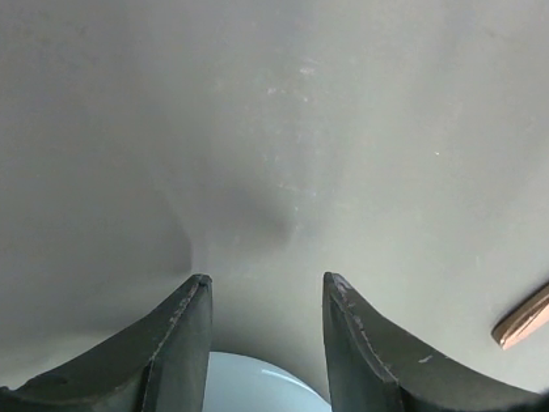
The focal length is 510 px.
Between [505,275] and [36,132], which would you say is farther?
[505,275]

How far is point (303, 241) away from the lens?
6.45 inches

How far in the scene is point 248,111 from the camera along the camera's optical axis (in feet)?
0.45

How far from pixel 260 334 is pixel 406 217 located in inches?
2.53

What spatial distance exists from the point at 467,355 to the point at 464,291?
0.04 meters

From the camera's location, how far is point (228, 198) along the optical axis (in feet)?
0.48

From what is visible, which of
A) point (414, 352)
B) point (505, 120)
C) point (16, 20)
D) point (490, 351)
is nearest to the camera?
point (414, 352)

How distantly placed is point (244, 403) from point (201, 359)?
29mm

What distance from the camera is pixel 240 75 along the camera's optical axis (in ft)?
0.43

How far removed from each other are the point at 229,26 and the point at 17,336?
0.350 ft

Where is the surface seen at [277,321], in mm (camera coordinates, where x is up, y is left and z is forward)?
(-40, -1, 177)

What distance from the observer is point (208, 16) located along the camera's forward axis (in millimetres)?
123

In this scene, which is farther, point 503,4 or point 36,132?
point 503,4

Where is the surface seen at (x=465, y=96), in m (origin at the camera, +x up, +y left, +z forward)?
(0.033, -0.058, 0.158)

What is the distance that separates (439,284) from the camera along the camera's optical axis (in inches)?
7.66

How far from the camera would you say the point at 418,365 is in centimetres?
8.3

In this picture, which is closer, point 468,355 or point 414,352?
point 414,352

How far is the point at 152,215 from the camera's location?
0.14 meters

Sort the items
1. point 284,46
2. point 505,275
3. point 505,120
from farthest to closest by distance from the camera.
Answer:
1. point 505,275
2. point 505,120
3. point 284,46

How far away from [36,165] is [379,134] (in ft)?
0.31

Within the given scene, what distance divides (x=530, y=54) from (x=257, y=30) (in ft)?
0.29

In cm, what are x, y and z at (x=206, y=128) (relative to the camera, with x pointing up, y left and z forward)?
(2.0, 1.8, 13.6)

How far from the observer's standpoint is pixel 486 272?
0.657 ft
